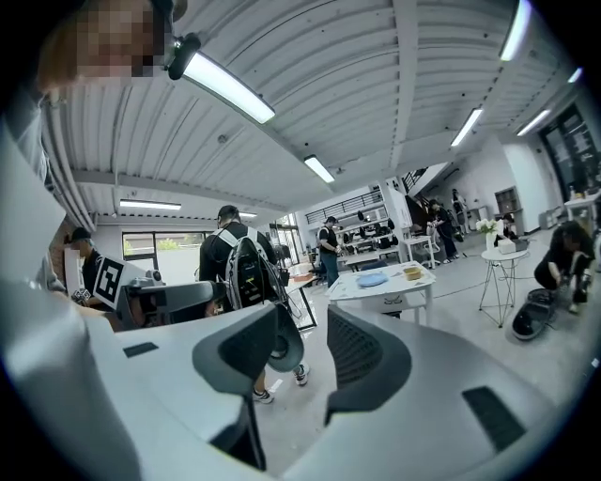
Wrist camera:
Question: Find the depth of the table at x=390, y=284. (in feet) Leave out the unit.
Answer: 2.8

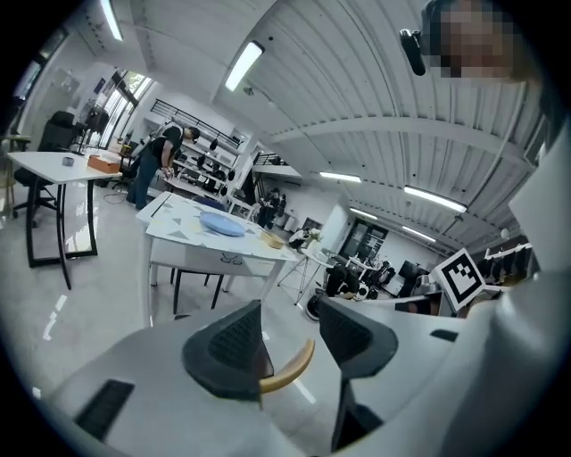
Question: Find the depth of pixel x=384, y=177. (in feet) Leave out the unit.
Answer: 8.6

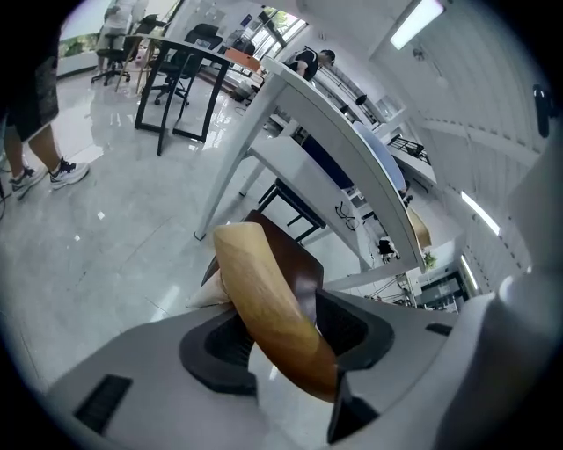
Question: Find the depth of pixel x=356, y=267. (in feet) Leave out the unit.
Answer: 5.8

